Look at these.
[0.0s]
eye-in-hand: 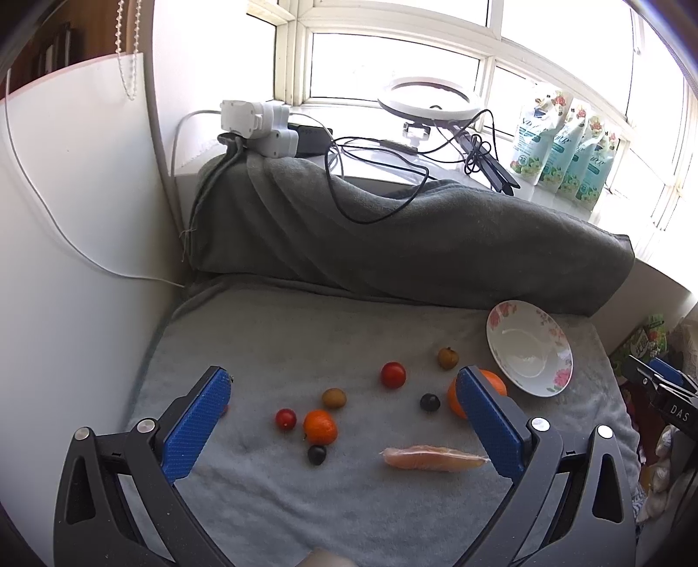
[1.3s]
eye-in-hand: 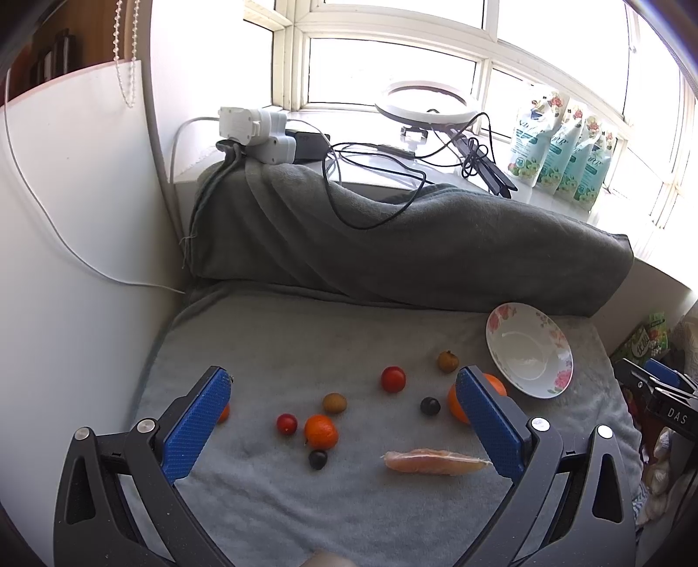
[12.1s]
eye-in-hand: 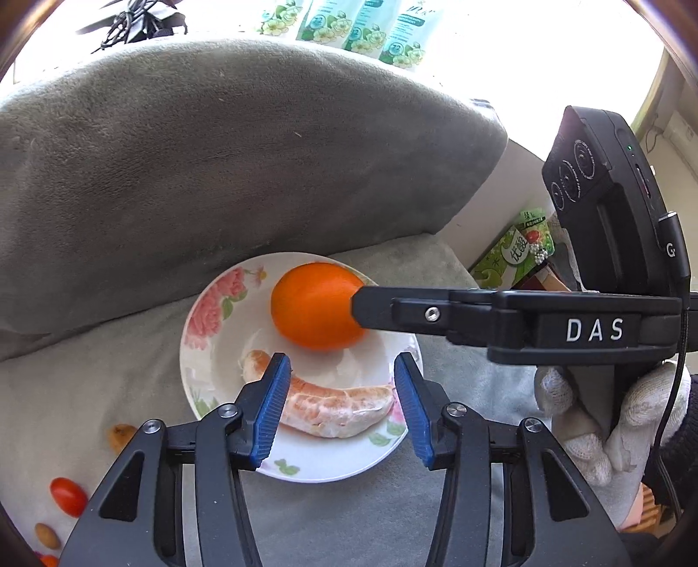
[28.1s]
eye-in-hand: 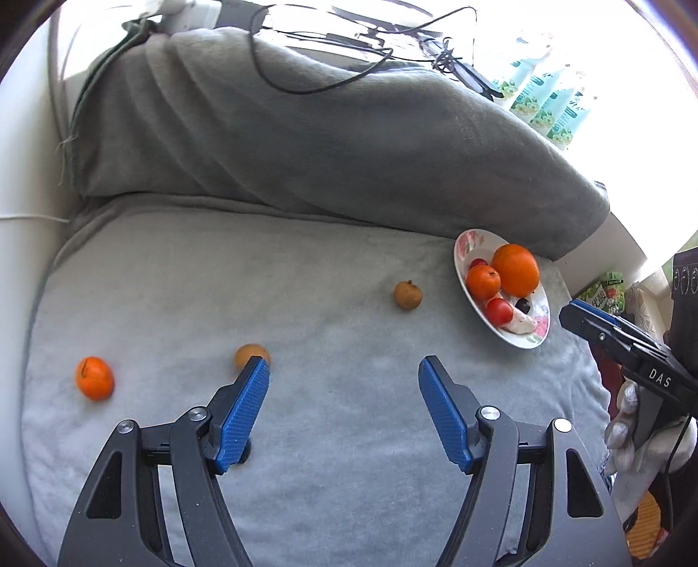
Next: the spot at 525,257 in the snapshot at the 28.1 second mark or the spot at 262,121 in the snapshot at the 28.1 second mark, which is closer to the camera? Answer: The spot at 262,121 in the snapshot at the 28.1 second mark.
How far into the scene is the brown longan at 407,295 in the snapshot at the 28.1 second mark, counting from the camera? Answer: About 10.1 inches.
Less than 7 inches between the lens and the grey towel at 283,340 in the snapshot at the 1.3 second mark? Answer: No.
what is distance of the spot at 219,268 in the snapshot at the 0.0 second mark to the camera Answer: About 15.2 inches.
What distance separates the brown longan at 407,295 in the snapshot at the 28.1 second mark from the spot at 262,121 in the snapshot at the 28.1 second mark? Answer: About 8.3 inches.
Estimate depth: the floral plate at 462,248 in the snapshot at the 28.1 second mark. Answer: About 12.4 inches.
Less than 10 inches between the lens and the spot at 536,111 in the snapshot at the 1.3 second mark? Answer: No.
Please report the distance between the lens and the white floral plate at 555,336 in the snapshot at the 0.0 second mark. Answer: About 14.0 inches.
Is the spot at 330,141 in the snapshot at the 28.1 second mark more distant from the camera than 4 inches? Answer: Yes.
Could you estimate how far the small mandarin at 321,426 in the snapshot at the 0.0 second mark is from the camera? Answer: About 9.9 inches.
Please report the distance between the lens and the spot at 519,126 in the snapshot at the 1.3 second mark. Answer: About 15.3 inches.
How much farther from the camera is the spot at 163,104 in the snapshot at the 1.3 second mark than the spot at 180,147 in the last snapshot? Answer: 1.8 inches.
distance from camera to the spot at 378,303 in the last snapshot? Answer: About 10.5 inches.
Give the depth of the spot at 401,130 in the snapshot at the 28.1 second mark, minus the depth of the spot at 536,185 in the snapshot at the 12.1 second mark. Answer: -10.0 inches.
